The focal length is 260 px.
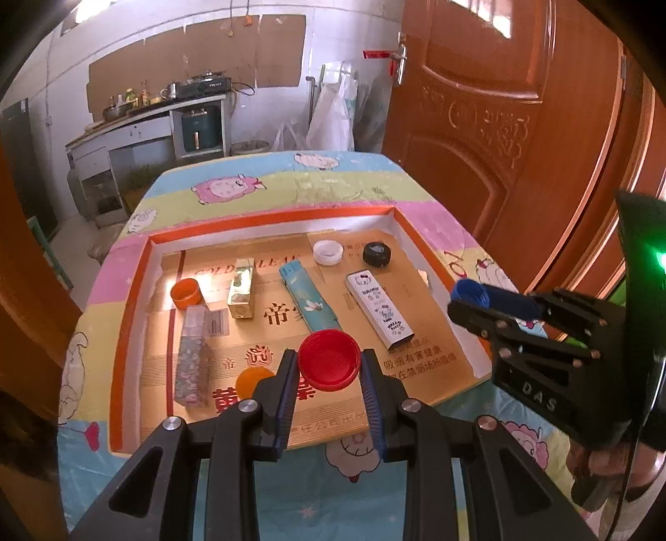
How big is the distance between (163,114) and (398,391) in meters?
1.735

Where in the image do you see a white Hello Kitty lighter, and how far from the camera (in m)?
(379,308), 0.215 m

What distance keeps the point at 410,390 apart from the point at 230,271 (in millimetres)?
201

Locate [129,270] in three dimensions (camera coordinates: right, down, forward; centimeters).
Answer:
(-24.0, -2.5, 23.4)

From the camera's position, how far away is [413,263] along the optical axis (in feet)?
0.890

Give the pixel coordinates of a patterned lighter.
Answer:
(192, 358)

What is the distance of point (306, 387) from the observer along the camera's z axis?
6.98 inches

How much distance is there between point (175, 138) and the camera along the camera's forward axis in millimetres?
1150

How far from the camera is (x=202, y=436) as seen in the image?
67mm

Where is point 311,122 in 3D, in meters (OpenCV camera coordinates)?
(-0.118, -1.058, 1.358)

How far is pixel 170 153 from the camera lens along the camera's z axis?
1370 mm

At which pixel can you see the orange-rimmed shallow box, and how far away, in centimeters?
(137, 287), 19.4 centimeters

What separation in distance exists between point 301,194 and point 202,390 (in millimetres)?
308

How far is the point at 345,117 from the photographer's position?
3.749ft

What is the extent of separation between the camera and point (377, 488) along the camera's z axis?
0.131 m

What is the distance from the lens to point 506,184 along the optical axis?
0.471 metres

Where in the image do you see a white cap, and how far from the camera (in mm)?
(328, 252), 259 mm

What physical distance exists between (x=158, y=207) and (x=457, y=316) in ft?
1.439

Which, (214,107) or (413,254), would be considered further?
(214,107)

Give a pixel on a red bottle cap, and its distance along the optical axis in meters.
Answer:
[329,364], 0.121 meters

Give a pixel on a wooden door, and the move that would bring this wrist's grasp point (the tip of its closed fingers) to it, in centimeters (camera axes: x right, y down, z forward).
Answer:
[500, 125], offset (41.3, -43.8, 29.0)

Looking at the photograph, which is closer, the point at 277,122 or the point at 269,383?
the point at 269,383

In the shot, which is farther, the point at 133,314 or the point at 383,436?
the point at 133,314
